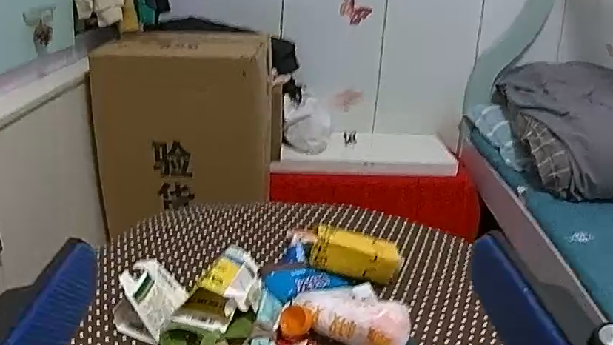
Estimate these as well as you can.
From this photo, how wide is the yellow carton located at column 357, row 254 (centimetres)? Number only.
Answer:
5.1
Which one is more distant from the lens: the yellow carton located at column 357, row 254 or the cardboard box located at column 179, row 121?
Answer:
cardboard box
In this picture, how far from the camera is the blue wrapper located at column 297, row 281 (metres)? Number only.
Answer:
0.444
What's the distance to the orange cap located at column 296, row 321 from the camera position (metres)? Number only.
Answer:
0.389
